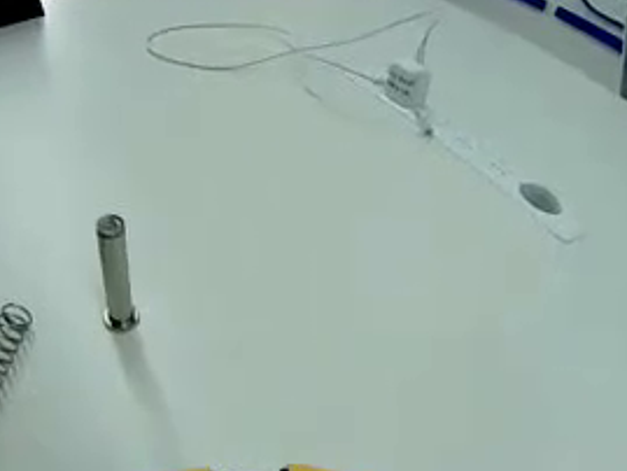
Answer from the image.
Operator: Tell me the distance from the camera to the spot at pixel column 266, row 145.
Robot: around 35.6 centimeters
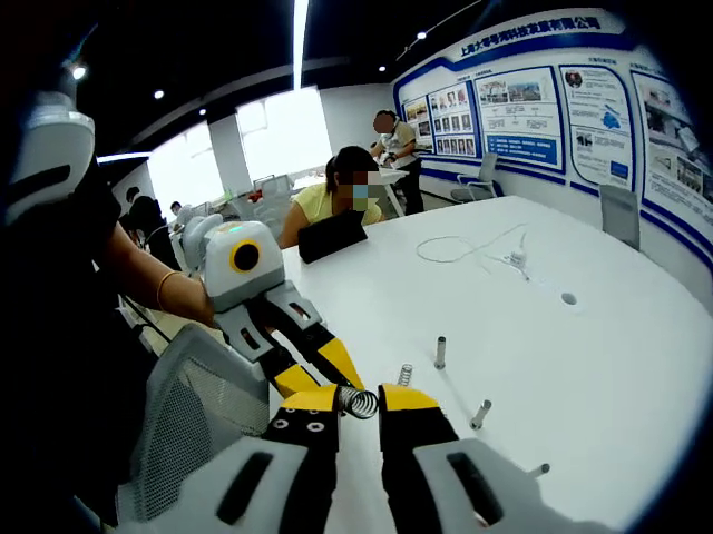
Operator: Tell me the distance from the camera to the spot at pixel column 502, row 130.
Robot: around 188.6 centimeters
